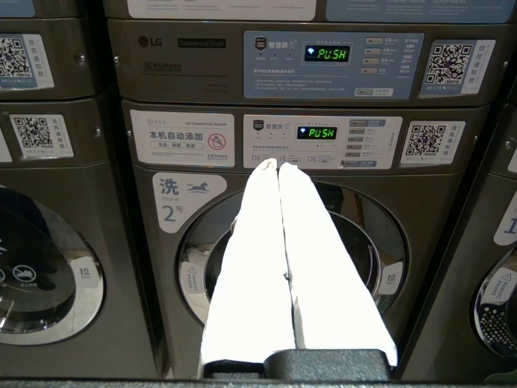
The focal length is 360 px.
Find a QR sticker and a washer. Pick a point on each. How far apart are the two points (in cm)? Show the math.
QR sticker: at (40, 128), depth ≈ 64.7 cm
Washer: at (23, 298), depth ≈ 91.6 cm
Gap across the image ≈ 43.9 cm
Depth gap = 91.6 - 64.7 = 26.9 cm
Total distance = √(gap across the image² + depth gap²) = √(43.9² + 26.9²) = 51.5 cm
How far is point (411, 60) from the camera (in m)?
0.56
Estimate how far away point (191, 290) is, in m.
0.86
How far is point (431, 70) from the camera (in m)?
0.57
